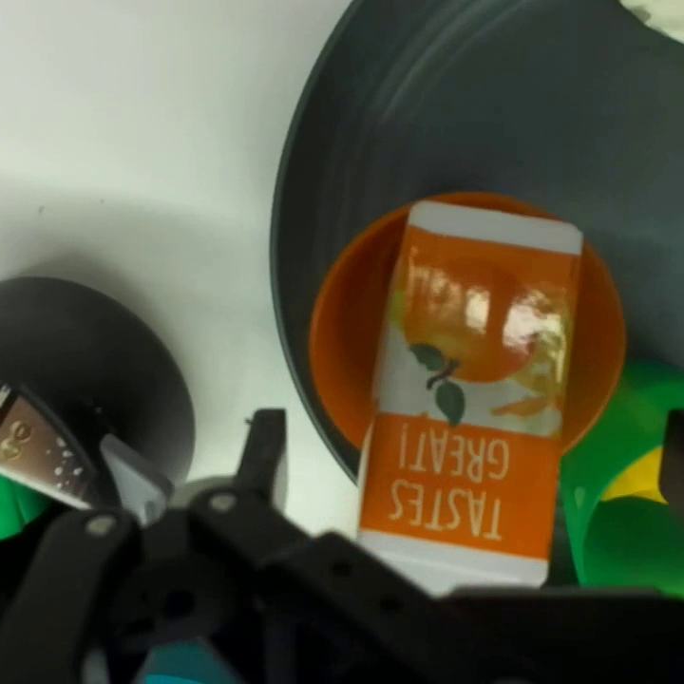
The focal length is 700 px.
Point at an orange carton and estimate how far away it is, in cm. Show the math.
Position in the image: (463, 447)
Opposite edges: (374, 391), (561, 411)
Size in the image = √((561 − 374)² + (411 − 391)²) = 188 px
True size ≈ 4.1 cm
Distance = focal length × true size / size in the image = 700 × 4.1 / 188 = 15.3 cm
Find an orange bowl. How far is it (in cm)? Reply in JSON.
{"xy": [353, 297], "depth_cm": 18.4}
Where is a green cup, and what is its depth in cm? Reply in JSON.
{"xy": [636, 549], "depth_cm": 23.0}
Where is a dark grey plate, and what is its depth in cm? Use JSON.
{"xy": [522, 98], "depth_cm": 23.2}
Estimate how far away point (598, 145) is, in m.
0.235
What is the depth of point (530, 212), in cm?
16.6
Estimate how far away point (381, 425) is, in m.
0.153
